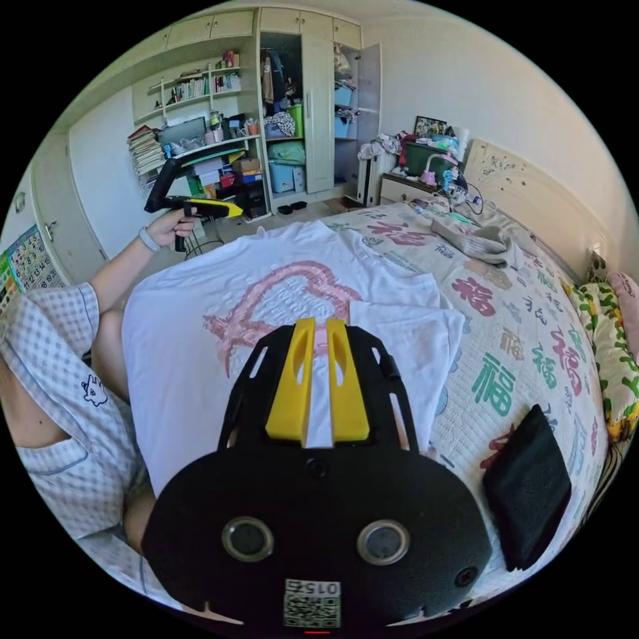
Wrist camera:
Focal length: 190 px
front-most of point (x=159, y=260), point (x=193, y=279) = Point (x=193, y=279)
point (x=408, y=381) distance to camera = 26.4 cm
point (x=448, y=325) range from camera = 33.0 cm
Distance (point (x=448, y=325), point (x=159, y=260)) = 249.4 cm
